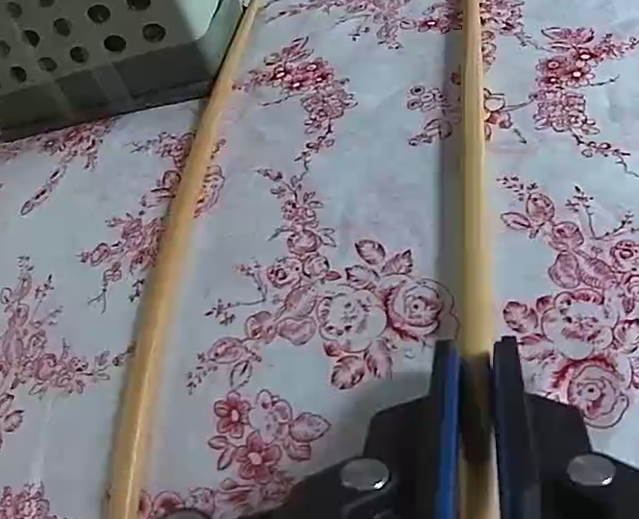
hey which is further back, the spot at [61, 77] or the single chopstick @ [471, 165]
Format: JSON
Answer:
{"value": "spot at [61, 77]"}
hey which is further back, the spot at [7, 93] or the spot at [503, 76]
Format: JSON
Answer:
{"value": "spot at [7, 93]"}
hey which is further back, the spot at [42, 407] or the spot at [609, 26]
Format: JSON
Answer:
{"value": "spot at [609, 26]"}
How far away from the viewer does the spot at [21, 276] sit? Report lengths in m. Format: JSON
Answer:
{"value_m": 0.191}
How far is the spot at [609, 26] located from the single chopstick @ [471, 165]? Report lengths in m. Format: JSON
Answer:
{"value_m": 0.088}
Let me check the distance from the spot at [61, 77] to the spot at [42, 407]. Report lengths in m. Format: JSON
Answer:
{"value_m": 0.130}
